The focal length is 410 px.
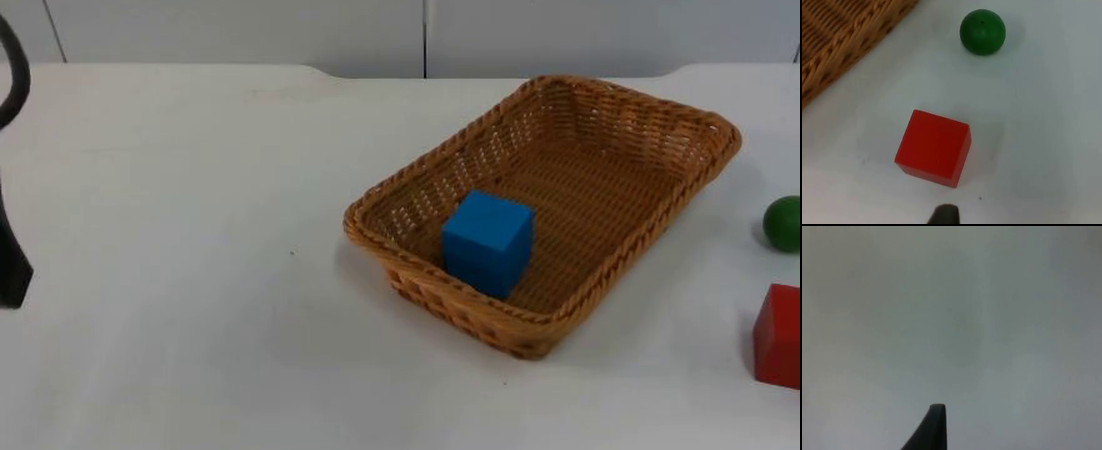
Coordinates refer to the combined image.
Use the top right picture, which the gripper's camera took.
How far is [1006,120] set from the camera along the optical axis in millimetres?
390

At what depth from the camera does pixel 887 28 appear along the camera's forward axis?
1.382 feet

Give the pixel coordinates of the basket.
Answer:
(843,23)

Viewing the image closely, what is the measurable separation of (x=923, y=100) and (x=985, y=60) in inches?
2.92

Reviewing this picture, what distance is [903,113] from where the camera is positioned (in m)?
0.402

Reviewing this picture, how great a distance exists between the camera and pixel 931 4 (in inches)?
17.53

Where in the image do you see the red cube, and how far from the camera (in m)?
(932,147), 0.336 m

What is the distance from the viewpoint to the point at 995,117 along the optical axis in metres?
0.393

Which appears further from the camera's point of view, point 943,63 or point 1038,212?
point 943,63

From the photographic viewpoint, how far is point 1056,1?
1.427ft

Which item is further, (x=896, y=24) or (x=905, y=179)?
(x=896, y=24)

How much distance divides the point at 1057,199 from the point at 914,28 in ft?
0.737

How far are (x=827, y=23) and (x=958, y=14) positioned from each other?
131 millimetres

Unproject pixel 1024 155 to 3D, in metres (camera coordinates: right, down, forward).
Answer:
(0.067, 0.041, 0.377)

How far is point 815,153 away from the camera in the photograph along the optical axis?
0.394 m

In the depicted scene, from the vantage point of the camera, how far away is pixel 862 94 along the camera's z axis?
413 mm

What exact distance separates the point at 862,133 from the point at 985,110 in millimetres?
118

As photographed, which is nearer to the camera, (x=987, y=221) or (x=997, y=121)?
(x=987, y=221)

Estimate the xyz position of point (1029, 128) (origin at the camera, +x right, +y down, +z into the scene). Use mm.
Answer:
(73, 15, 386)

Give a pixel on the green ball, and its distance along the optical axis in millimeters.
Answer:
(983,32), 386 millimeters
